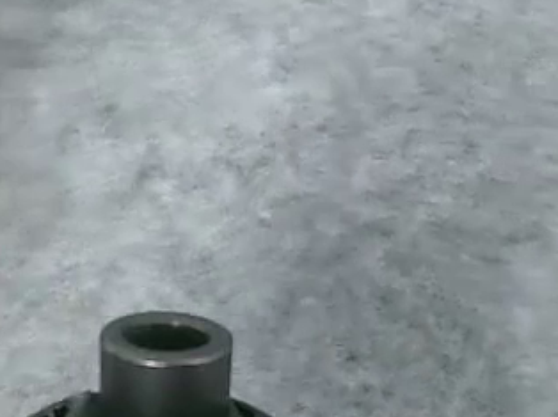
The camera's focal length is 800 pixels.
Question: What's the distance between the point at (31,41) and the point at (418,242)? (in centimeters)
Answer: Straight line: 14.3 centimetres.

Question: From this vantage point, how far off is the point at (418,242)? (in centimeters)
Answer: Looks like 23.5 centimetres.

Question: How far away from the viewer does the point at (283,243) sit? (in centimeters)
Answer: The depth is 23.6 centimetres.

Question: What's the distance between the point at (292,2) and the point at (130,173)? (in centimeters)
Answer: Looks like 7.7 centimetres.

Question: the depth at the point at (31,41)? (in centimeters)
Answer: Around 26.8 centimetres.

